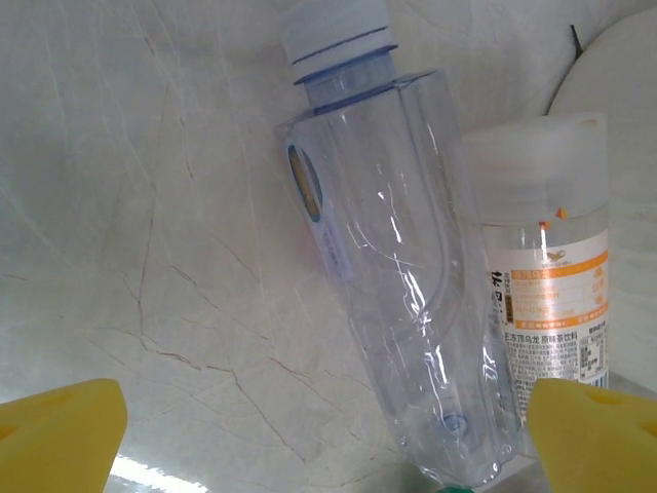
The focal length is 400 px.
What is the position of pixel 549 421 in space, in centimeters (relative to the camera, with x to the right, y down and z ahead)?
(4.9, 3.7, 8.6)

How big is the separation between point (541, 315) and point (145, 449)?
15.7 centimetres

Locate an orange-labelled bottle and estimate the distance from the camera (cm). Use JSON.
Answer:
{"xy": [549, 298], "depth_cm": 15.6}

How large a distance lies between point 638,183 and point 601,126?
0.114 feet

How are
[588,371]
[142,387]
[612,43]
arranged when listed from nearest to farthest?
[142,387]
[588,371]
[612,43]

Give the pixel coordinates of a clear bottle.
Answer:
[390, 268]

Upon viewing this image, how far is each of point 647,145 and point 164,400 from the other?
21.4 cm

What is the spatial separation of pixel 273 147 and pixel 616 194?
14.8 cm

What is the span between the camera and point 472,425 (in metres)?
0.152

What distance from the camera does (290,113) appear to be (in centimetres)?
14.6

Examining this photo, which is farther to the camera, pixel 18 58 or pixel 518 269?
pixel 518 269

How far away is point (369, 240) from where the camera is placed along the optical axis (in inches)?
5.30

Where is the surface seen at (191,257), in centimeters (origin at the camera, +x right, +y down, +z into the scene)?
(-4.5, 0.3, 13.9)

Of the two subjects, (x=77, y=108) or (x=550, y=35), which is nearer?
(x=77, y=108)

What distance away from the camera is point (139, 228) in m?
0.129

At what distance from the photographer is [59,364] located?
0.125m

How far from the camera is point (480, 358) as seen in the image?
149 millimetres

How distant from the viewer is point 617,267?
0.575 ft

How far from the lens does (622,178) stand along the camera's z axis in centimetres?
17.0
